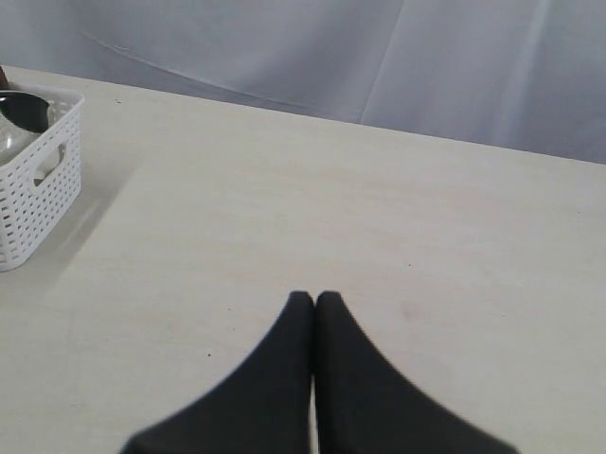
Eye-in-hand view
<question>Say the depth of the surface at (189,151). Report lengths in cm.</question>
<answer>54.3</answer>
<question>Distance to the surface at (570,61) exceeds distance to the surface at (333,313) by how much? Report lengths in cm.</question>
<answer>67.4</answer>
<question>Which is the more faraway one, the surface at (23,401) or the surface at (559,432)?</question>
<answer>surface at (559,432)</answer>
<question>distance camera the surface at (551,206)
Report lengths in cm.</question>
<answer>57.0</answer>
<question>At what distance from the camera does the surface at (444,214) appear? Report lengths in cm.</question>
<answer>52.1</answer>
